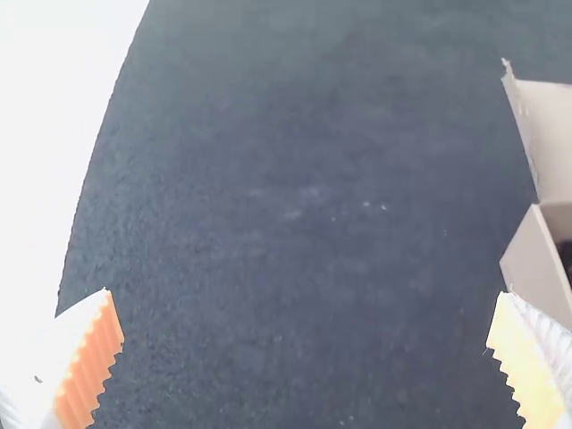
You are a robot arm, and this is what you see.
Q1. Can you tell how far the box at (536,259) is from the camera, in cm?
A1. 35.4 cm.

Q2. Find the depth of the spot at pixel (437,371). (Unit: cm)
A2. 36.4 cm.

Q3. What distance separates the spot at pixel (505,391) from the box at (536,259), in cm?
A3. 11.1 cm.

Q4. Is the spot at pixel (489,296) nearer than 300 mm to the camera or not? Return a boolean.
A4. False

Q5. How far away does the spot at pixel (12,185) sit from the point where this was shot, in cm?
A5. 48.2 cm.

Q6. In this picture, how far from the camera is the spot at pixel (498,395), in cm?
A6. 34.9 cm.

